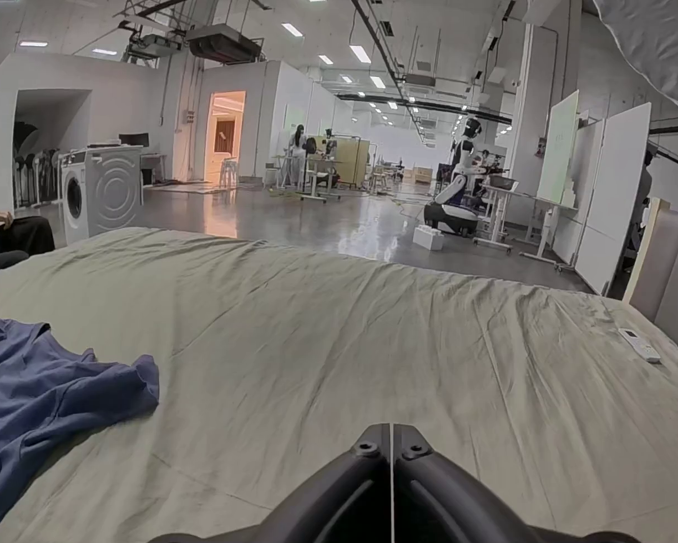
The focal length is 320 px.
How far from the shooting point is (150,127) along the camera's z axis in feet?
21.051

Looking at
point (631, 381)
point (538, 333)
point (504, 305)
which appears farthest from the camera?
point (504, 305)

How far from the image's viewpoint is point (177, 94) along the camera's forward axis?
20.261 feet

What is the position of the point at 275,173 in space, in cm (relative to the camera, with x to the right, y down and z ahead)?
(-141.0, -210.5, 659.4)

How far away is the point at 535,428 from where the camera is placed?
0.310 meters

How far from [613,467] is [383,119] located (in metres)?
7.571

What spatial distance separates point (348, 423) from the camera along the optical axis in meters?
0.331

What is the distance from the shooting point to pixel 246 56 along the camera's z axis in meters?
6.117

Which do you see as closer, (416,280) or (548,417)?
(548,417)

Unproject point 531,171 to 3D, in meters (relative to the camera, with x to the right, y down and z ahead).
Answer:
(3.339, -1.850, 4.704)

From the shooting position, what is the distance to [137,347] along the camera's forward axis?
0.425m

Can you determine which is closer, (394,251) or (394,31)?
(394,251)

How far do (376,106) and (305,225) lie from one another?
4.552 m

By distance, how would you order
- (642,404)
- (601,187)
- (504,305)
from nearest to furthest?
(642,404)
(504,305)
(601,187)

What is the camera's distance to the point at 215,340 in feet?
1.537

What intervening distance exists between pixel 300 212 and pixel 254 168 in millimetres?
3083

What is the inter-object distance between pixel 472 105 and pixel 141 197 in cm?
691.6

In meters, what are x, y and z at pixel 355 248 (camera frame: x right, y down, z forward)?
(0.158, -0.220, 2.996)

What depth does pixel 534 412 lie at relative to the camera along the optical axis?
33.9cm

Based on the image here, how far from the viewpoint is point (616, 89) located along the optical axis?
4.364m

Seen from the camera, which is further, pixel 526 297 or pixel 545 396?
pixel 526 297

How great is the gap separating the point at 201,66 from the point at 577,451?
9007 millimetres

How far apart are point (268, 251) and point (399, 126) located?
268.40 inches
